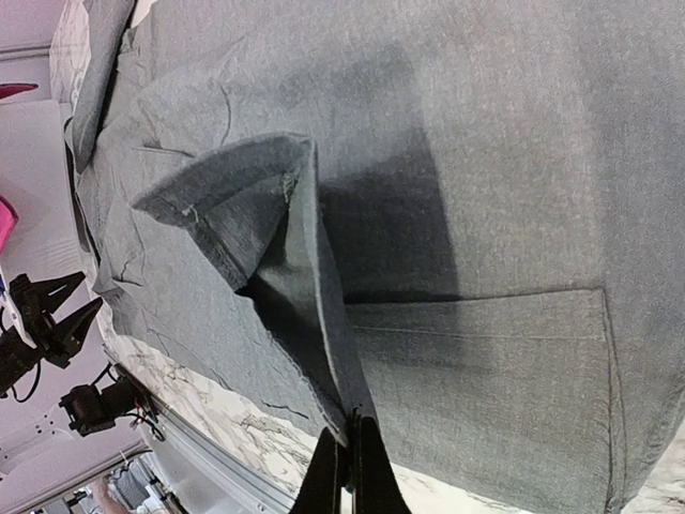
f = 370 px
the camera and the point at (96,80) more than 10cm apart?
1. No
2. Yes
2. Yes
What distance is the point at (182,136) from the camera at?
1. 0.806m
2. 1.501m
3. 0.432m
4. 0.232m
4. 0.232m
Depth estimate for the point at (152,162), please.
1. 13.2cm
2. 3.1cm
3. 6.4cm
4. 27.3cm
4. 27.3cm
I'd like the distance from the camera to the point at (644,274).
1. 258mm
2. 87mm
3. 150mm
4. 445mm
2. 87mm
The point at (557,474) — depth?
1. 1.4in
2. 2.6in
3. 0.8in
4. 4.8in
4. 4.8in
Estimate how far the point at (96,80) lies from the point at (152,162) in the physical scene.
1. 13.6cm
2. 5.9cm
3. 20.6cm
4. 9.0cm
1. 13.6cm
